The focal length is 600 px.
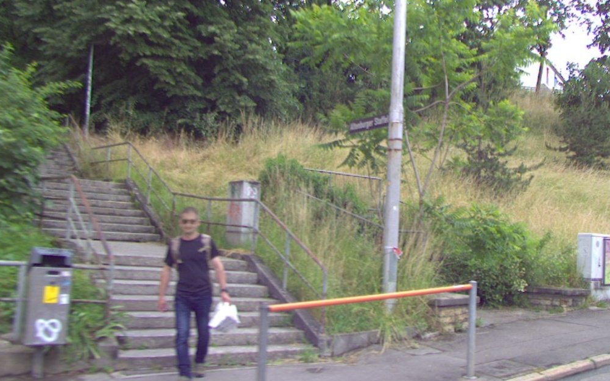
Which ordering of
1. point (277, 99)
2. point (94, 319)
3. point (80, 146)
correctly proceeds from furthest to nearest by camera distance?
point (277, 99) > point (80, 146) > point (94, 319)

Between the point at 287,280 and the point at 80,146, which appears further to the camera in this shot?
the point at 80,146

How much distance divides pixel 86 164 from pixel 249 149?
4.70 meters

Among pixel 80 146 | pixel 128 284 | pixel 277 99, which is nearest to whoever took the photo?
pixel 128 284

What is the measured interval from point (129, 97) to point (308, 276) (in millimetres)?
13484

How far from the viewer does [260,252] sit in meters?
9.35

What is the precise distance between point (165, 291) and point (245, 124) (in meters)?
14.1

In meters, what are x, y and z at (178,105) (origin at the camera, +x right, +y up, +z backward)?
(-4.10, 2.67, -20.51)

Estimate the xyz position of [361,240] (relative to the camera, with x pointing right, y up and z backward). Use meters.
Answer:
(1.05, -0.88, -11.01)

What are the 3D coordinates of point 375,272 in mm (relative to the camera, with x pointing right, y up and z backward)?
(1079, -1197, -9015)

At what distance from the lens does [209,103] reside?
67.6ft

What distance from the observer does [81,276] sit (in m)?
6.64

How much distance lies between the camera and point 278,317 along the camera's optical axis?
8010mm

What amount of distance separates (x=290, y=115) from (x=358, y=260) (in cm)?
1686

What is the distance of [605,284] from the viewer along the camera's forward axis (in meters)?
11.2

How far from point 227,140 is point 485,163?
8.05 meters

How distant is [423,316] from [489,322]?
1204 millimetres

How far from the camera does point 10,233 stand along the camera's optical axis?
737cm

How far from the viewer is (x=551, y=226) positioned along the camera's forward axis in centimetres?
1259

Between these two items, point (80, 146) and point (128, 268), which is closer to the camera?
point (128, 268)

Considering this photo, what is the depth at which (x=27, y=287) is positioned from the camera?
227 inches

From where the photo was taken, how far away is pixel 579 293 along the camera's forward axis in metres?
10.5

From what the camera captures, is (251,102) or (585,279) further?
(251,102)
